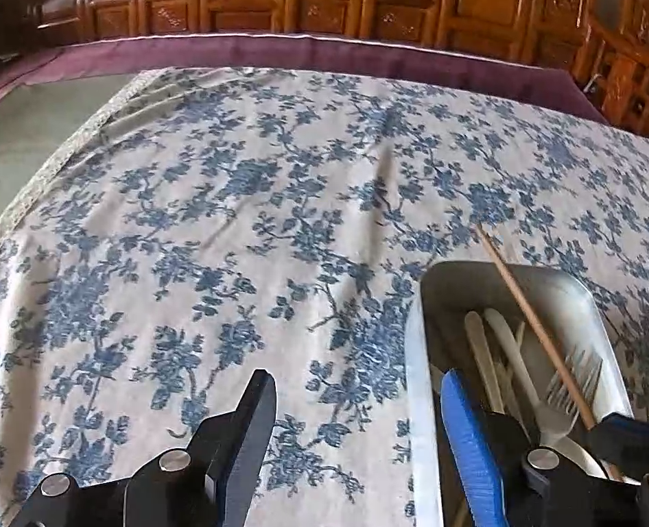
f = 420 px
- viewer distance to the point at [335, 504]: 19.6 cm.
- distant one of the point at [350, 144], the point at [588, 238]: The point at [350, 144].
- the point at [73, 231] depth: 32.6 cm.
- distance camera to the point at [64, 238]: 31.9 cm.
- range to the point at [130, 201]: 35.8 cm.
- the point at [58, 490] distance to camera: 6.8 cm.
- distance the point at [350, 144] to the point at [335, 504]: 34.9 cm.
